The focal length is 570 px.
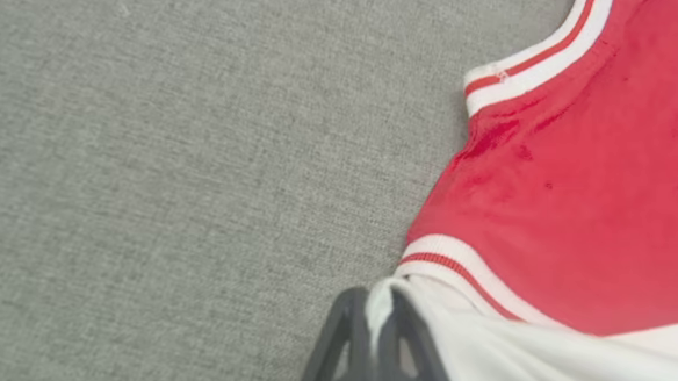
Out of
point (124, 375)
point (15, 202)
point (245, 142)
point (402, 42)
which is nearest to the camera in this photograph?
point (124, 375)

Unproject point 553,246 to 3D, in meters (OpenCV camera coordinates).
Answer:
(0.074, 0.019, 0.189)

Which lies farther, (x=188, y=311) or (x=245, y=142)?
(x=245, y=142)

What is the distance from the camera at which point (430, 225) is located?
0.588 feet

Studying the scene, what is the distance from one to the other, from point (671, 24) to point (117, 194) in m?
0.27

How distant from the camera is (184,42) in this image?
207 mm

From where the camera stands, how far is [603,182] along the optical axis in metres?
0.21

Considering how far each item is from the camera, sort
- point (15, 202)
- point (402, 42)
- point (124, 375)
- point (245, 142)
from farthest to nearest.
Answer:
point (402, 42) > point (245, 142) > point (15, 202) > point (124, 375)

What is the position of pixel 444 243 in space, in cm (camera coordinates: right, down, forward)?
(3.2, 1.6, 17.4)

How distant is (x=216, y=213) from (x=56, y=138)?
5.1 centimetres

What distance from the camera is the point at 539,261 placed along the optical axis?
18.4 centimetres

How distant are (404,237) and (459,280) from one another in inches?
0.96

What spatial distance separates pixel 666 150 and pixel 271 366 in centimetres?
18.9

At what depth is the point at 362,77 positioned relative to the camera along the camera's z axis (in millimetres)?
215

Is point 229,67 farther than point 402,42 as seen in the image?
No

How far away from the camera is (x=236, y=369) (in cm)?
14.7

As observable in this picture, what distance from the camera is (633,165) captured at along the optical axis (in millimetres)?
222

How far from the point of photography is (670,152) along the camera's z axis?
23.1 centimetres

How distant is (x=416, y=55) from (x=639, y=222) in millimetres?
108

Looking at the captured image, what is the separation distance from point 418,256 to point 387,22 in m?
0.11

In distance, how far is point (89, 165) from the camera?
0.569ft

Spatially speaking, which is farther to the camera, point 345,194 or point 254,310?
point 345,194

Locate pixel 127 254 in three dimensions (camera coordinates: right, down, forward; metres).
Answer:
(-0.057, 0.018, 0.159)
